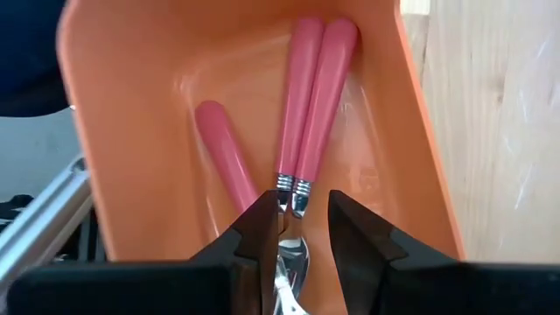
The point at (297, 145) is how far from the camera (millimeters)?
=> 169 millimeters
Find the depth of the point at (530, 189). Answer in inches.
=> 6.5 inches
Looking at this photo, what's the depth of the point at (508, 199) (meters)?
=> 0.166 meters
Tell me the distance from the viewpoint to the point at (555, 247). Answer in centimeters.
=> 16.3 centimeters
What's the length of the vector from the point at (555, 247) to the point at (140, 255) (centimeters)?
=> 22.7 centimeters
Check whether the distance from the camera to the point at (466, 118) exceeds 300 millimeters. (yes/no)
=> no
